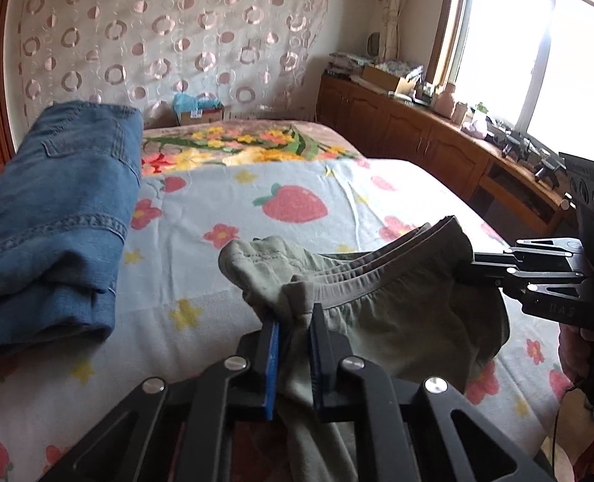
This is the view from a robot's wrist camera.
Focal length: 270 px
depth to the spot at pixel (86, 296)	0.12 m.
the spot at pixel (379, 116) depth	1.59 m.
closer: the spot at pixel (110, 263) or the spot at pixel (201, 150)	The spot at pixel (110, 263).
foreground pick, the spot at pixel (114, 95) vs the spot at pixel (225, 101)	The spot at pixel (114, 95).
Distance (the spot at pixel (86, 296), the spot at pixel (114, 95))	1.91 m.
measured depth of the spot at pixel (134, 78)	1.31 m.
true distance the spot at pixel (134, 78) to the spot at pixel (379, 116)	1.68 m.
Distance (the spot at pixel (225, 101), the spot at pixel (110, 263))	1.97 m.
